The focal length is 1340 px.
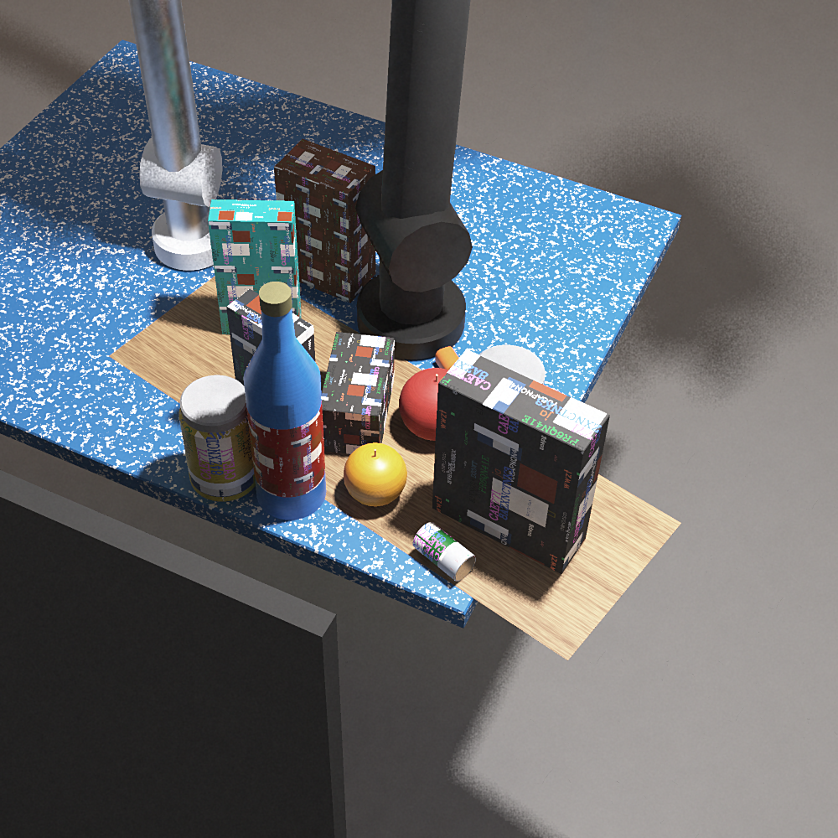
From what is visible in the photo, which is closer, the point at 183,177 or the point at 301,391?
the point at 301,391

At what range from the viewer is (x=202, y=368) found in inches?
62.33

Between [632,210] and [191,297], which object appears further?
[632,210]

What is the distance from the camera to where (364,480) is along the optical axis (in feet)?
4.628

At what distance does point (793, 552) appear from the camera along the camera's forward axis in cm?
236.3

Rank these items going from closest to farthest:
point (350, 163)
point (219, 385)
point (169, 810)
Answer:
point (169, 810)
point (219, 385)
point (350, 163)

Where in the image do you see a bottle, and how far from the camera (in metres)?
(285, 414), 1.310 metres

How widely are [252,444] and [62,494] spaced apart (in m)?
1.146

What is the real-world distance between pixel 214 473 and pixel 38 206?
0.571 m

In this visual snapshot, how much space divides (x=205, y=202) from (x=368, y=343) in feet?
0.941

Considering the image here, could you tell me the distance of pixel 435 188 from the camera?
1.441 metres

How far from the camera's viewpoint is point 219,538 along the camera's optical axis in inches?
92.80

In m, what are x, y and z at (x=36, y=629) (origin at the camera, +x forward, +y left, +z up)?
(1.106, 0.316, -0.174)

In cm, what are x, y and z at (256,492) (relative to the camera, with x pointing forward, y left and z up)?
(144.6, 17.5, -7.9)

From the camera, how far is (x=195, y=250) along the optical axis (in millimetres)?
1669

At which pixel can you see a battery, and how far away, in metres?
[444,551], 1.379 metres

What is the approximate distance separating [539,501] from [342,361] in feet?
0.981

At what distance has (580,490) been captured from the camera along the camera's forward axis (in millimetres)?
1306

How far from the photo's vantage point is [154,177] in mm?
1601
